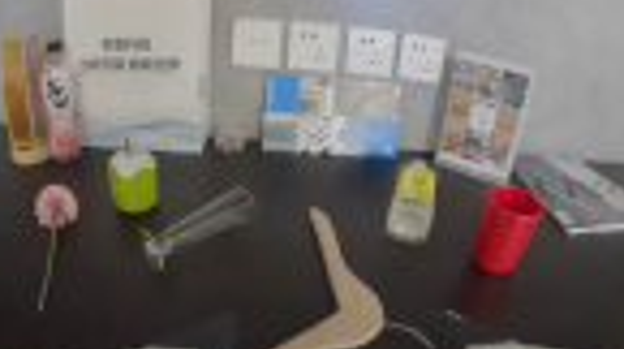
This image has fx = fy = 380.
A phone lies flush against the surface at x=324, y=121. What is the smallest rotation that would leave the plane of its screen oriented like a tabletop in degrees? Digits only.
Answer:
71
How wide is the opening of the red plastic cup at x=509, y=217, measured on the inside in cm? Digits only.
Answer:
5.8
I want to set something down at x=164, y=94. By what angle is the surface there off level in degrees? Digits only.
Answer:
87
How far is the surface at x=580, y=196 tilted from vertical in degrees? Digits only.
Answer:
89
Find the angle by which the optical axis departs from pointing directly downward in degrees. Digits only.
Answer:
63
